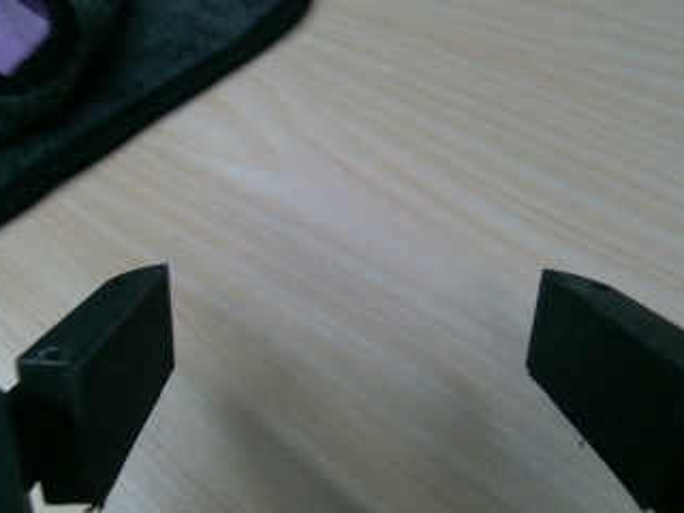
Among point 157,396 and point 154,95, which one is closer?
point 157,396

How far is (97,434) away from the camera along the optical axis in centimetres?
6.5

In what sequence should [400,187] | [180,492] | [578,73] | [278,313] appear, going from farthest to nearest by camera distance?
[578,73] > [400,187] > [278,313] > [180,492]

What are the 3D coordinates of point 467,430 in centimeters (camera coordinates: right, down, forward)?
(3.0, 4.2, 11.4)

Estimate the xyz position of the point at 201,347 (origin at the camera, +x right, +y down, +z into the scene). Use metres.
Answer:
(-0.037, 0.024, 0.121)

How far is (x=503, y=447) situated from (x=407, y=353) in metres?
0.031

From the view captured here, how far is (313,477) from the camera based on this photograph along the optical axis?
0.107 m

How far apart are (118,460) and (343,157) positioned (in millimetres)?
110

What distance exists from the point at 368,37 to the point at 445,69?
33 millimetres

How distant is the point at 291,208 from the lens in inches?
5.60

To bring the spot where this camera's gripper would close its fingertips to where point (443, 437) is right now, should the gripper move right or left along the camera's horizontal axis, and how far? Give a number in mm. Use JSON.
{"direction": "right", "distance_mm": 25}

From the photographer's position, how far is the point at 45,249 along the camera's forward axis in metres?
0.132

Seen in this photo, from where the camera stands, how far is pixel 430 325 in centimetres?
12.6

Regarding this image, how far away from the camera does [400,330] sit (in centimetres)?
12.5

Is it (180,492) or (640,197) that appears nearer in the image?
(180,492)

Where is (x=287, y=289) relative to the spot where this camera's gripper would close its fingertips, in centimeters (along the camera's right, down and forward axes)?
(-1.5, 0.1, 1.7)

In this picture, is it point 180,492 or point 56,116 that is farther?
point 56,116

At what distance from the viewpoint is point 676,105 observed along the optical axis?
168 millimetres

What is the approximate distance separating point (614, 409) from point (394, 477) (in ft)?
0.169

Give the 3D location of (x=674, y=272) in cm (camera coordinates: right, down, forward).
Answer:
(9.3, 0.4, 13.7)

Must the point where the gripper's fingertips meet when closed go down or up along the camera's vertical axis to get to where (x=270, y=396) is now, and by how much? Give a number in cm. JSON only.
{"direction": "down", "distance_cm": 2.7}

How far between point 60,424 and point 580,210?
5.69 inches

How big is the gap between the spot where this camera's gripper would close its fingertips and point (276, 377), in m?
0.028

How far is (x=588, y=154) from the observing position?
156 millimetres

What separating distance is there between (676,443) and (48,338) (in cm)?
9.0

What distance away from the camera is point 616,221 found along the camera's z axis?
0.474ft

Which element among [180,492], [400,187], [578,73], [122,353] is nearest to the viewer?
[122,353]
